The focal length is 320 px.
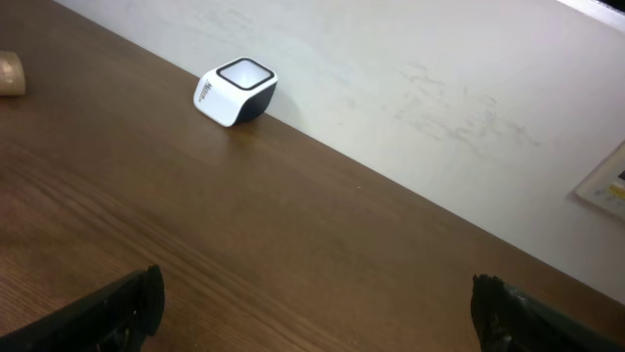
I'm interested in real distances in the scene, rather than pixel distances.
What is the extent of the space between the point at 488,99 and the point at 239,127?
17.07 inches

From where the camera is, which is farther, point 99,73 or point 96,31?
point 96,31

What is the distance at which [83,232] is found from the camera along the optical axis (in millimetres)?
268

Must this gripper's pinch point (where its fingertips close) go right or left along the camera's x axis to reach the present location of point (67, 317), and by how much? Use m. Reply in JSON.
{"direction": "left", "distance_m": 0.050}

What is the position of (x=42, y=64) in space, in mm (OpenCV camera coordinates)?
(-387, -160, 454)

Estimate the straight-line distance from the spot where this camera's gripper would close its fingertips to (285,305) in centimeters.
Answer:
21.5

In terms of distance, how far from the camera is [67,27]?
0.59 meters

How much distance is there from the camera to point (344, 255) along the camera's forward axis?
383 millimetres

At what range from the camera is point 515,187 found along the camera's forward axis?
0.59 m

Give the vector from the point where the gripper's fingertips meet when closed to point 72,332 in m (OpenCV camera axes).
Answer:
(-0.048, -0.003, -0.031)

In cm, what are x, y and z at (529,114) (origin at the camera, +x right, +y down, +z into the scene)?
(37.9, -10.3, 54.1)

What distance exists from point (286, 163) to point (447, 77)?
31.7cm

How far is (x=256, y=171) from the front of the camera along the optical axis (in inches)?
17.92

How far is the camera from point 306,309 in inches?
11.69

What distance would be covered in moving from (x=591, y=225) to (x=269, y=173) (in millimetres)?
604

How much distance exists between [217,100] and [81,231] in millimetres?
300

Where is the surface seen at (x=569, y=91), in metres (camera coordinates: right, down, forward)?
(0.428, -0.137, 0.517)

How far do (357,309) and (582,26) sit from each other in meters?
0.54

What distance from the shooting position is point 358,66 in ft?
1.89

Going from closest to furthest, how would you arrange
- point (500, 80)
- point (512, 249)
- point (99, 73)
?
point (99, 73), point (500, 80), point (512, 249)

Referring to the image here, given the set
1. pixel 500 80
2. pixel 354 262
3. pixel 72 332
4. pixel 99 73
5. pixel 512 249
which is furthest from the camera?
pixel 512 249

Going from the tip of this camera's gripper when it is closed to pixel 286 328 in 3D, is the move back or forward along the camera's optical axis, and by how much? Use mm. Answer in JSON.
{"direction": "forward", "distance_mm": 178}

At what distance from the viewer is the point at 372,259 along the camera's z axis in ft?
1.31

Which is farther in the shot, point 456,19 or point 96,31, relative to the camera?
point 96,31

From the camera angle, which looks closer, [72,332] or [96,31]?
[72,332]

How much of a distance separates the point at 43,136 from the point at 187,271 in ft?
0.75

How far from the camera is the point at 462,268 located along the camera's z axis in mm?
472
